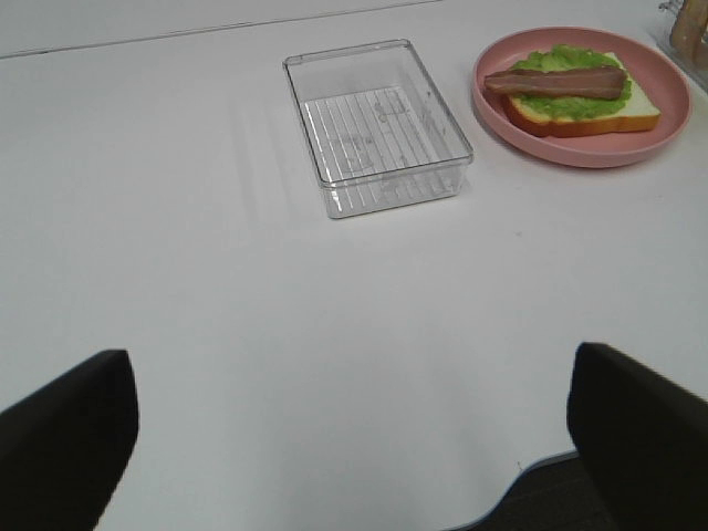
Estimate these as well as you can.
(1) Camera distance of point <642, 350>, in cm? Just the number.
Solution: 39.2
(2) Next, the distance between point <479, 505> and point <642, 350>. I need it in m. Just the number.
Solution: 0.166
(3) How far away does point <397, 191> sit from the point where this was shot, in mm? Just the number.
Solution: 467
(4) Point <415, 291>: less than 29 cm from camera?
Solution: No
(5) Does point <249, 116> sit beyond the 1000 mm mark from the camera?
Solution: No
